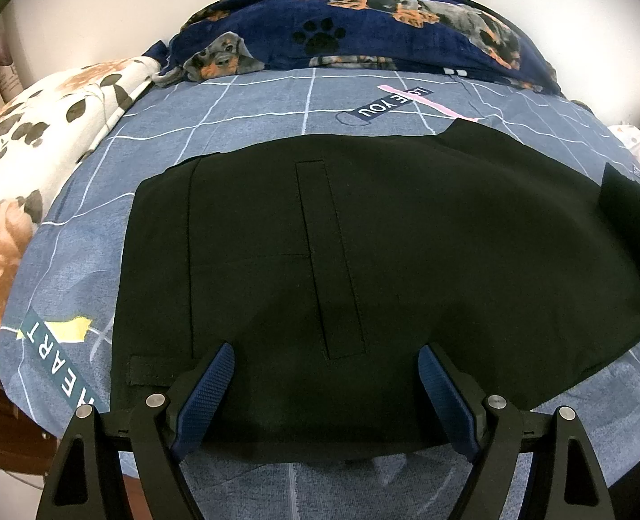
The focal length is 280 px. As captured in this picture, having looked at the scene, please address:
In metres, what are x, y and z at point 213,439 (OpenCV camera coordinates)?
(-0.046, 0.076, 0.093)

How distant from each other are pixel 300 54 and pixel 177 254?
372mm

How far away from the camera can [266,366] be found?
0.358 feet

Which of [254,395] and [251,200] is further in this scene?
[251,200]

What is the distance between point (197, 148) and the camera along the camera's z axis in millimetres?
238

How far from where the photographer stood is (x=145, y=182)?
0.159 metres

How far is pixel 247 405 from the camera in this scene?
10.0 cm

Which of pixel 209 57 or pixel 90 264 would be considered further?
pixel 209 57

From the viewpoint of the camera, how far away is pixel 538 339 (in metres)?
0.110

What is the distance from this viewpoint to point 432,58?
0.331 m

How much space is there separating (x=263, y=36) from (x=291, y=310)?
1.366 feet

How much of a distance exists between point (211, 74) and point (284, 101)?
0.190m

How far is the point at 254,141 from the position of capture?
0.775ft

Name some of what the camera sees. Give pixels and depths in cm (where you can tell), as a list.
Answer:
- navy dog-print blanket (368, 24)
- floral pillow (14, 181)
- blue checked bedsheet (257, 109): 27.6 cm

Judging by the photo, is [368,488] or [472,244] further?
[472,244]

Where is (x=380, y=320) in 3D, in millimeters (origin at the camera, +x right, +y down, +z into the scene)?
(27, 27, 119)

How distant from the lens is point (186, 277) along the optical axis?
12.8 cm

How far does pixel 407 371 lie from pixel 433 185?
0.111 m
